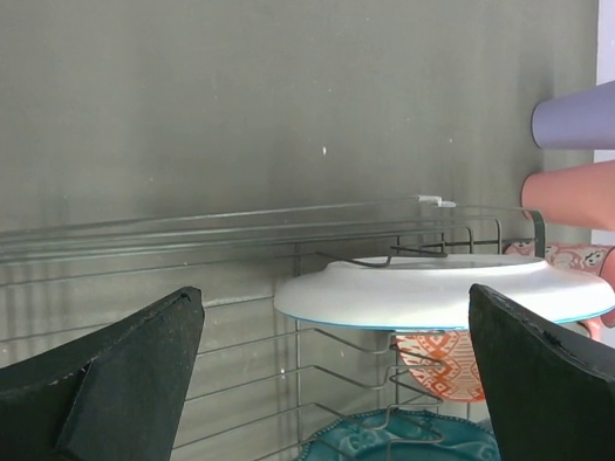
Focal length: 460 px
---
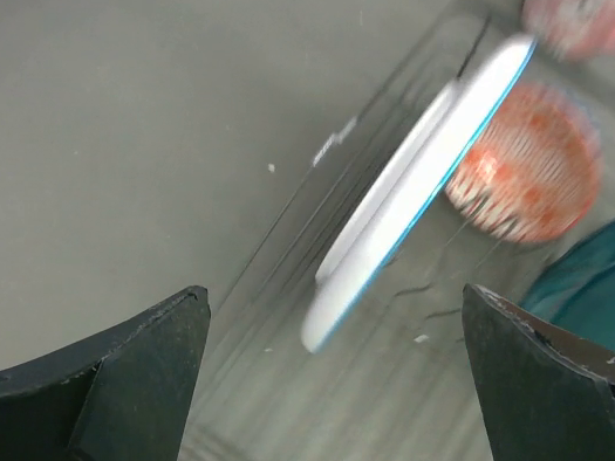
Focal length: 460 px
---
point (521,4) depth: 0.439 m
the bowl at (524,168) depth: 0.351 m
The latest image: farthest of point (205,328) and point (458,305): point (458,305)
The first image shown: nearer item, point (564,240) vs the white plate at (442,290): the white plate at (442,290)
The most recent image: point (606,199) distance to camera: 0.405 m
